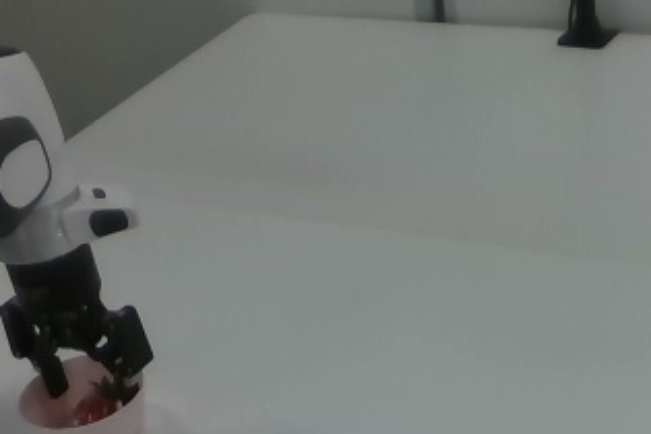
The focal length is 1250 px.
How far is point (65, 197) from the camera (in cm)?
108.0
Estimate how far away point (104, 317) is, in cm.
113.1
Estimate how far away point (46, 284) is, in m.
1.102
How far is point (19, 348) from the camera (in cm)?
119.6
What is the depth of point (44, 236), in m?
1.075
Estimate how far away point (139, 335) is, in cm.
114.4
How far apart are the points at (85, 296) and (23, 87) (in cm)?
19.8
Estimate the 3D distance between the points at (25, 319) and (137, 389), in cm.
12.6
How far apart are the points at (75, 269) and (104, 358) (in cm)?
9.0
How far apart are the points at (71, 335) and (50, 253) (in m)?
0.093
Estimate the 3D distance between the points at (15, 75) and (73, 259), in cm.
17.2
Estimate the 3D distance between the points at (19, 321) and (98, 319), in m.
0.094
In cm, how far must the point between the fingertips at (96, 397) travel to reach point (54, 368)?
5.0
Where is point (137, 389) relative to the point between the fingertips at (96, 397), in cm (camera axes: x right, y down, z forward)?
4.7, -1.0, -3.2
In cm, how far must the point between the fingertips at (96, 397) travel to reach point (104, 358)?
7.3
